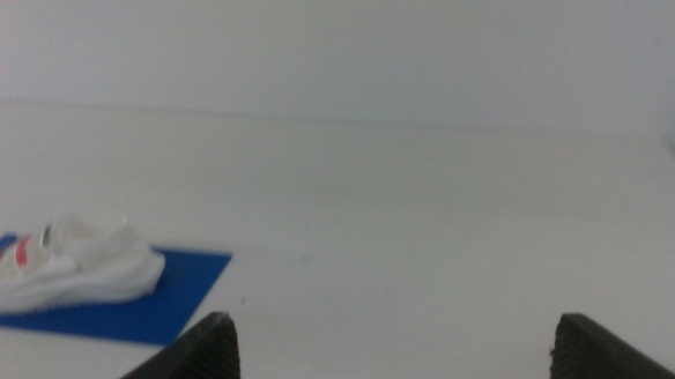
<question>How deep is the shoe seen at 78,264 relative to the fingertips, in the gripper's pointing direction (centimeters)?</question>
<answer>Looks like 22.2 cm.</answer>
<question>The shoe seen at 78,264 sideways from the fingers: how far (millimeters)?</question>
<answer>Roughly 207 mm to the left.</answer>
